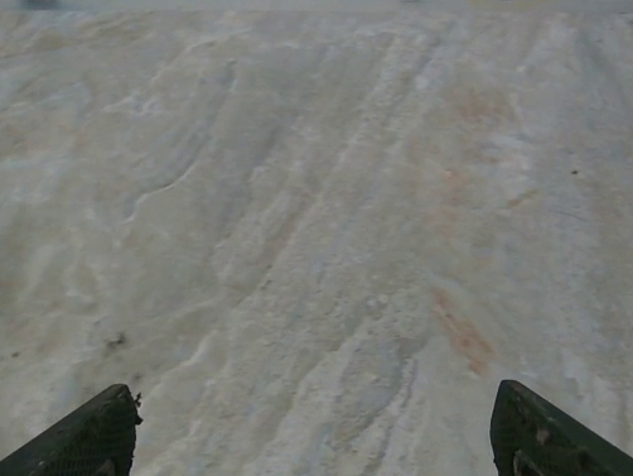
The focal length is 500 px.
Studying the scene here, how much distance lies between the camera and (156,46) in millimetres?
418

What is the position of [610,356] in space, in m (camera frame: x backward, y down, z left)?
(-0.280, 0.067, -0.165)

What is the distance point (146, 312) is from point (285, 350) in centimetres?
8.8

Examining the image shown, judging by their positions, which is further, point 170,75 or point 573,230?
point 170,75

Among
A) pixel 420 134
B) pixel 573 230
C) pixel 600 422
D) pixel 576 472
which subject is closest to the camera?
pixel 576 472

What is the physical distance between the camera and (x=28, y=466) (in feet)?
0.206

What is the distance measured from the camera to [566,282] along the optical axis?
0.995 feet

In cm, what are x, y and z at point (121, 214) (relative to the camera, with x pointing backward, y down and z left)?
(-33.3, -1.6, 13.3)

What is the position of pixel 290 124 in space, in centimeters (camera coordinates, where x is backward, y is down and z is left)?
(-37.0, -8.5, 2.0)

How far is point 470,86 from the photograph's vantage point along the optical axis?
0.388 meters

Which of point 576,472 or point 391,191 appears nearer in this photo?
point 576,472

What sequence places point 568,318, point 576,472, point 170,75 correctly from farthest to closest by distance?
point 170,75, point 568,318, point 576,472

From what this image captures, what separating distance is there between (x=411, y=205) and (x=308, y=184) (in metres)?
0.072

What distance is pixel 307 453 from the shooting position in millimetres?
257

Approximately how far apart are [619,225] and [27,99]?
45.0cm

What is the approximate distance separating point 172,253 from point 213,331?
0.062 meters

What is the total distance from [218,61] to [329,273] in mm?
216

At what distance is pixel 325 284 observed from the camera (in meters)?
0.305

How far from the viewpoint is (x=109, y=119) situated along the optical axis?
0.376 m

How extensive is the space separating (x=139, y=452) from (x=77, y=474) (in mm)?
210

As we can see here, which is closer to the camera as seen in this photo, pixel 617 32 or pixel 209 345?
pixel 209 345

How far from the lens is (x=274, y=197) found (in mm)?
338

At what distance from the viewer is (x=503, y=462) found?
9.0 centimetres
